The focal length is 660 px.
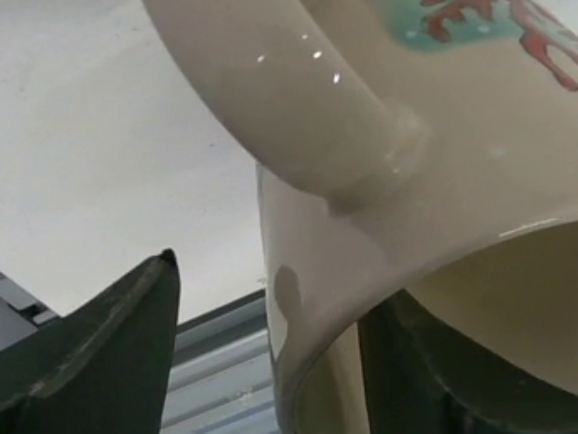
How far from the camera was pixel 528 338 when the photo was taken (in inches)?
6.33

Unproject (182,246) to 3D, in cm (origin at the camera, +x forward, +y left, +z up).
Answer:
(28.0, 4.5, -1.2)

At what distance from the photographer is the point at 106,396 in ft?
0.31

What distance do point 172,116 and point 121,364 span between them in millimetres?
142

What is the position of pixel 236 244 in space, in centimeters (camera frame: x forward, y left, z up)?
(28.3, 2.3, -1.2)

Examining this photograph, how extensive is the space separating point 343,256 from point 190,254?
193 millimetres

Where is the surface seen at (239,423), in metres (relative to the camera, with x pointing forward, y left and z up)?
(0.383, 0.029, -0.118)

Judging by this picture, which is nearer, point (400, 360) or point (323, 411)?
point (400, 360)

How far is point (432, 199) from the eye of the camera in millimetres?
92

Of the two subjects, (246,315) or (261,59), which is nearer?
(261,59)

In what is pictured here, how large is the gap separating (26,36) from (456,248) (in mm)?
167

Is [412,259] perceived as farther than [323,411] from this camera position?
No

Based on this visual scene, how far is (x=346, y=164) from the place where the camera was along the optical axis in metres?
0.09

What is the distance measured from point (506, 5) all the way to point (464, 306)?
0.255 feet

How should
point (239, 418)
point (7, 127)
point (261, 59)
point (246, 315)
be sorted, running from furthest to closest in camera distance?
point (239, 418) > point (246, 315) > point (7, 127) > point (261, 59)

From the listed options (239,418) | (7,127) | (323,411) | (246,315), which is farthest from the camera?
(239,418)

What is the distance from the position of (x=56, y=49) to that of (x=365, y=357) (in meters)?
0.14

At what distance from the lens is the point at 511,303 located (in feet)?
0.55

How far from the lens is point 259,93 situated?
0.270 ft

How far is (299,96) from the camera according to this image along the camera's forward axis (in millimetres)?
82

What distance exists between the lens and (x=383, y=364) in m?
0.10

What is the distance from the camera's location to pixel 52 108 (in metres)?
0.22
